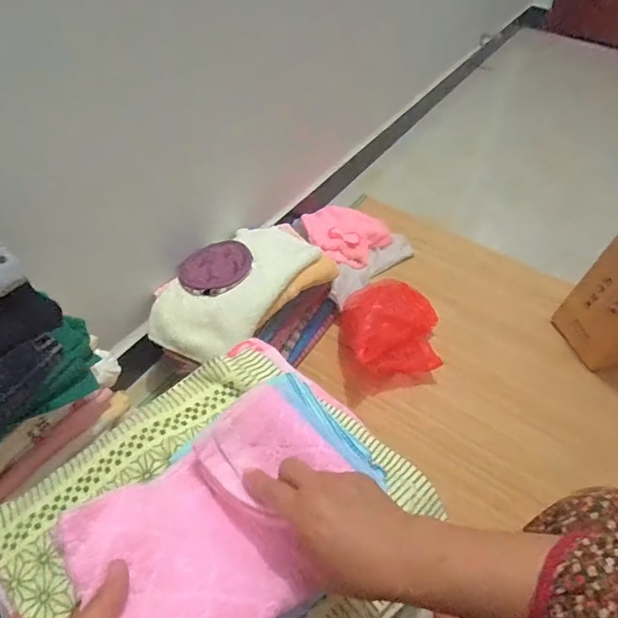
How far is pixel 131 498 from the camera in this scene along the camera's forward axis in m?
0.356

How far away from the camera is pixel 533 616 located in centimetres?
28.8

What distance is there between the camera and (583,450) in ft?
2.919

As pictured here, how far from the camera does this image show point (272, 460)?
0.428 meters

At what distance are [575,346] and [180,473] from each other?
95.6 centimetres

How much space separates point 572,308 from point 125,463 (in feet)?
3.058

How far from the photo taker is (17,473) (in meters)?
0.576

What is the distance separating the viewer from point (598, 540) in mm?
308

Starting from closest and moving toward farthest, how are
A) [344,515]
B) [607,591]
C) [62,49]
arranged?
[607,591] → [344,515] → [62,49]

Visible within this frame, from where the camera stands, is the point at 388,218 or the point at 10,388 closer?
the point at 10,388

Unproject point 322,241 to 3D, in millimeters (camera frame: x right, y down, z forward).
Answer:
(32, -163, 1139)

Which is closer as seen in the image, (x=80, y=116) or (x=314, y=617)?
(x=314, y=617)

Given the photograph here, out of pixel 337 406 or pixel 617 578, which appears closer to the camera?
pixel 617 578

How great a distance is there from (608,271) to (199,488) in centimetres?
85.3

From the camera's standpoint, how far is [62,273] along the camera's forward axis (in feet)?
2.867

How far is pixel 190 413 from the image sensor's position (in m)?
0.534

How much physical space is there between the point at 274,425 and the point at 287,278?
0.458 metres

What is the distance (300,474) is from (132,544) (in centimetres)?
13.2

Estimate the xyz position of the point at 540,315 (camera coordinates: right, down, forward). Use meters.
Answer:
(0.501, 0.013, 1.019)

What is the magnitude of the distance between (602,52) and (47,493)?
224.8 centimetres

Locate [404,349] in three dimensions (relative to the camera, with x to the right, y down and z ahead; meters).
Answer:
(0.182, 0.078, 0.904)

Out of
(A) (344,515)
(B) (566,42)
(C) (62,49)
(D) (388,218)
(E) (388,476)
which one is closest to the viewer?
(A) (344,515)

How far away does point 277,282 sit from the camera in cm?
84.9
